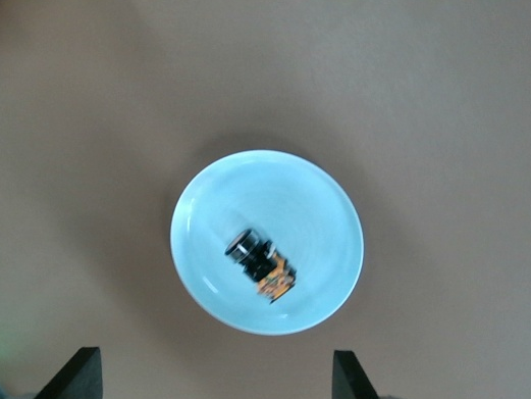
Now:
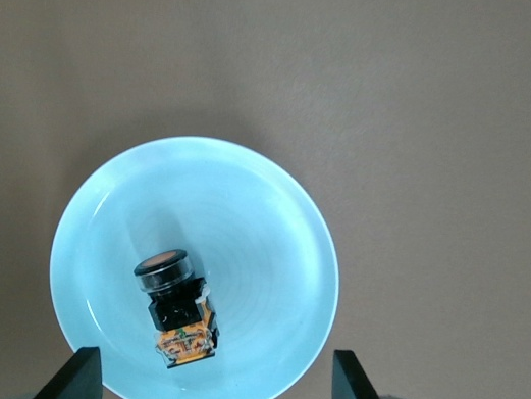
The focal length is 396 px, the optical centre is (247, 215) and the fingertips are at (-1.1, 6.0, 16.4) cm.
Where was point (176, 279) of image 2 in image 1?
[250, 247]
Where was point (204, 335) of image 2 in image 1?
[283, 274]
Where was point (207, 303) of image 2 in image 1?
[278, 254]
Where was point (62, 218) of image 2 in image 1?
[171, 239]
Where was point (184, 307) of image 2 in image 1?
[262, 263]
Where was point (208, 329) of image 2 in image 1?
[284, 270]
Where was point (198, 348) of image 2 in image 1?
[283, 284]
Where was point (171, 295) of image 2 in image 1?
[252, 258]
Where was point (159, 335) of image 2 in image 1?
[256, 286]
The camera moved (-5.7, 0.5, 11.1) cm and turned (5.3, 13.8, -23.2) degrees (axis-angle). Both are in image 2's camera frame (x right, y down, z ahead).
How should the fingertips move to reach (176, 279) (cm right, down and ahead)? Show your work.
In image 1: (250, 247)
Lens distortion: small
With the camera's turn undone = (250, 247) rotated by (-5.3, -13.8, 23.2) degrees = (134, 264)
Shift in x = 134 − 176 = -42 px
Pixels from centre = 134 − 247 = -113 px
Depth = (focal length × move right − pixels from centre × move ahead) ÷ shift = (396 × (-5.7) − (-113) × 11.1) ÷ (-42) = (-2257.2 − (-1254.3)) ÷ (-42) = -1002.9 ÷ (-42) = 23.9 cm
Right of the camera = (x − centre x) × depth ÷ focal length = (176 − 247) × 23.9 ÷ 396 = -4.3 cm
Down from the camera = (y − centre y) × depth ÷ focal length = (279 − 215) × 23.9 ÷ 396 = 3.9 cm
From the fingertips = (right, down, depth) − fingertips = (-4.3, 3.9, 23.9) − (-1.1, 6.0, 16.4) = (-3.2, -2.1, 7.5) cm
Would the fingertips close on that exact spot? no
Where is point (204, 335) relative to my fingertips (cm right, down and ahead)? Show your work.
In image 1: (283, 274)
Lens distortion: small
With the camera's turn undone = (283, 274) rotated by (-5.3, -13.8, 23.2) degrees = (155, 303)
Shift in x = 155 − 204 = -49 px
Pixels from centre = 155 − 247 = -92 px
Depth = (focal length × move right − pixels from centre × move ahead) ÷ shift = (396 × (-5.7) − (-92) × 11.1) ÷ (-49) = (-2257.2 − (-1021.2)) ÷ (-49) = -1236 ÷ (-49) = 25.2 cm
Right of the camera = (x − centre x) × depth ÷ focal length = (204 − 247) × 25.2 ÷ 396 = -2.7 cm
Down from the camera = (y − centre y) × depth ÷ focal length = (335 − 215) × 25.2 ÷ 396 = 7.6 cm
From the fingertips = (right, down, depth) − fingertips = (-2.7, 7.6, 25.2) − (-1.1, 6.0, 16.4) = (-1.6, 1.6, 8.8) cm
Would the fingertips close on that exact spot? no
